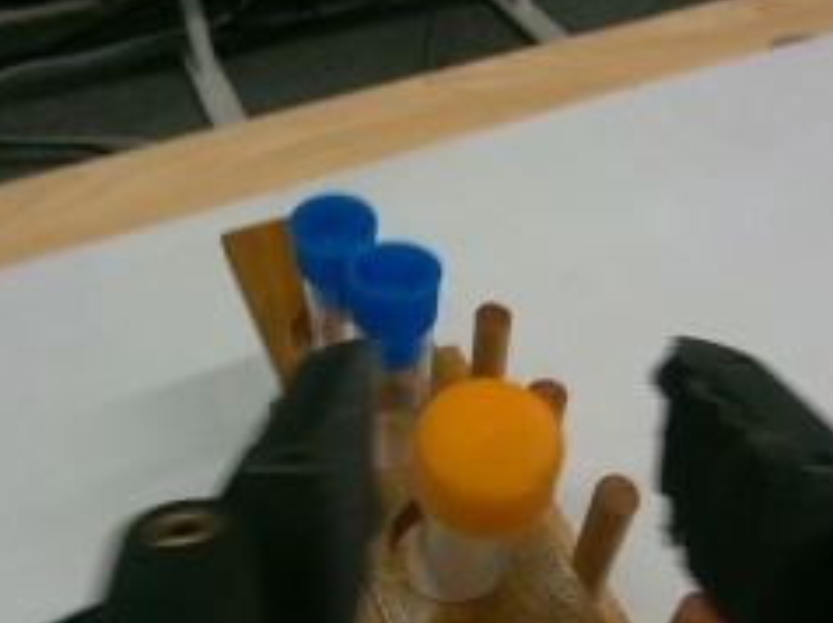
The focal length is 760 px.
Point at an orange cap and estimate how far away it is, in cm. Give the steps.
Location: (491, 449)
Edges: (490, 379), (490, 537)
Apparent size = 537 − 379 = 158 px
Real size ≈ 2.3 cm
Distance = focal length × real size ÷ apparent size = 760 × 2.3 ÷ 158 = 11.1 cm
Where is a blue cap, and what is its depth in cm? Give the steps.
Location: (334, 225)
Edges: (309, 279), (346, 196)
Apparent size = √((346 − 309)² + (279 − 196)²) = 91 px
Real size ≈ 1.8 cm
Distance = focal length × real size ÷ apparent size = 760 × 1.8 ÷ 91 = 15.0 cm
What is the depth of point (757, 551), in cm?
7.6
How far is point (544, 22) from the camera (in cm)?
172.6
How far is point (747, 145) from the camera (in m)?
0.376
